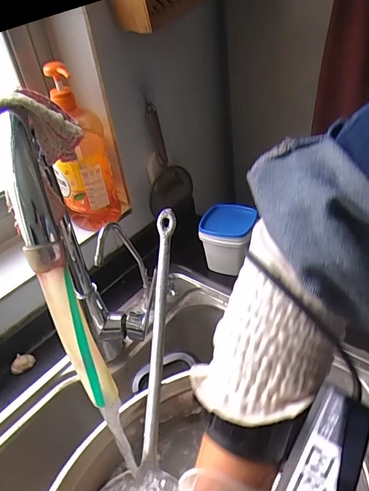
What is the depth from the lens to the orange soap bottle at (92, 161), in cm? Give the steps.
Opposite edges: (58, 60), (97, 231)
Actual size parallel to the image plane ≈ 28.4 cm
Size in the image = sqrt((97 - 58)^2 + (231 - 60)^2) = 175 px
Focal length ≈ 390 px
Distance from the camera = focal length * actual size / size in the image = 390 * 28.4 / 175 = 63.3 cm
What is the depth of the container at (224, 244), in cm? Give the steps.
Opposite edges: (228, 203), (228, 275)
Actual size parallel to the image plane ≈ 13.3 cm
Size in the image = 275 - 203 = 72 px
Distance from the camera = focal length * actual size / size in the image = 390 * 13.3 / 72 = 72.0 cm
